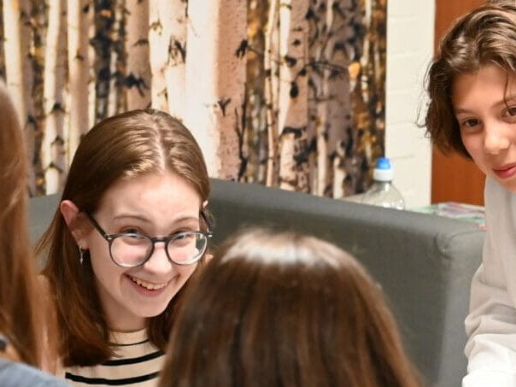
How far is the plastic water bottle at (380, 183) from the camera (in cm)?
395.5
